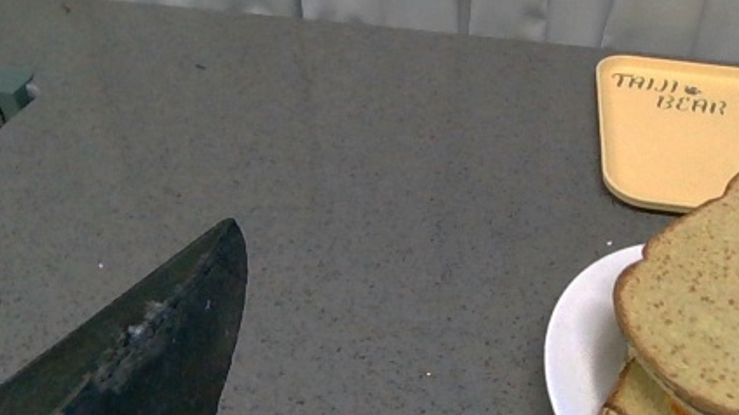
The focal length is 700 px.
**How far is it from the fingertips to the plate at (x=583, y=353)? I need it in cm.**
Approximately 31 cm

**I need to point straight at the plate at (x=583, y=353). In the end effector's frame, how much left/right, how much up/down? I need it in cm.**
5 cm to the right, 24 cm down

